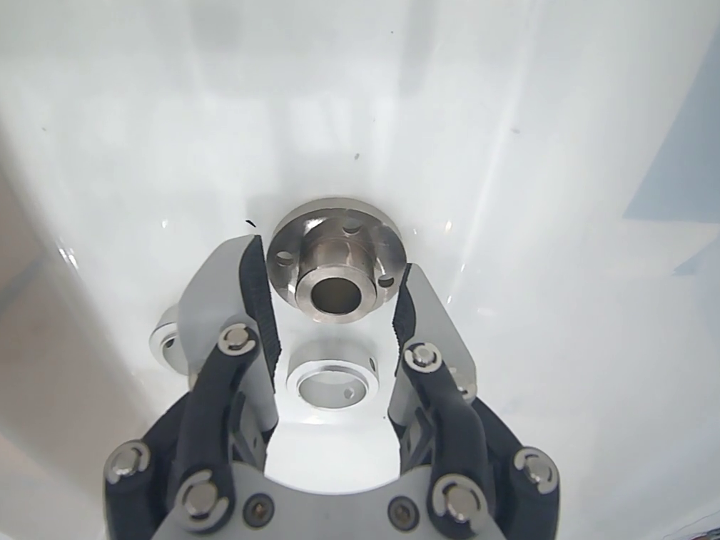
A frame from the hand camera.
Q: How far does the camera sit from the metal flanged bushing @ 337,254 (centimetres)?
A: 12.3 cm
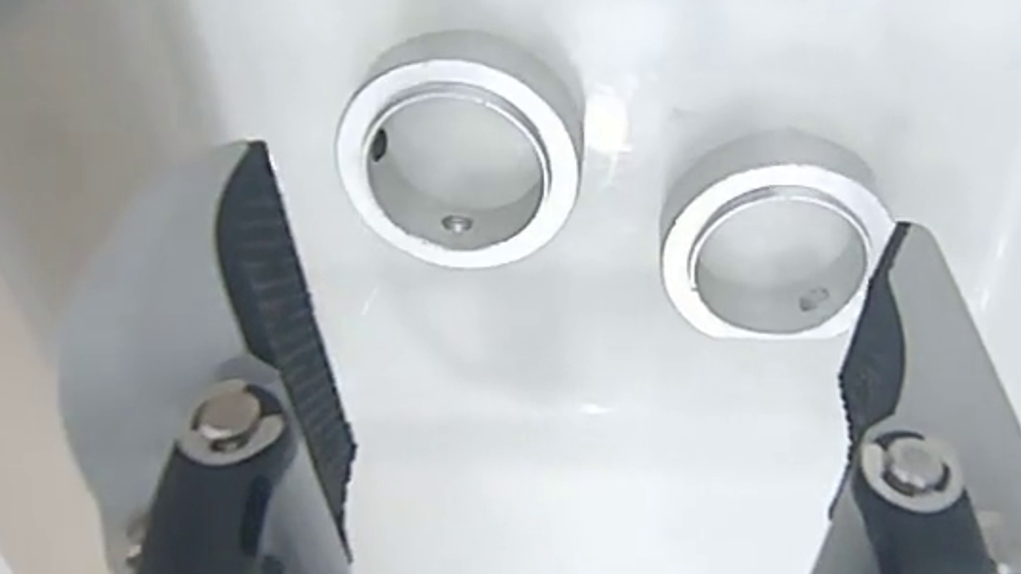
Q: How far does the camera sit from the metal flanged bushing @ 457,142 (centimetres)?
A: 19.5 cm
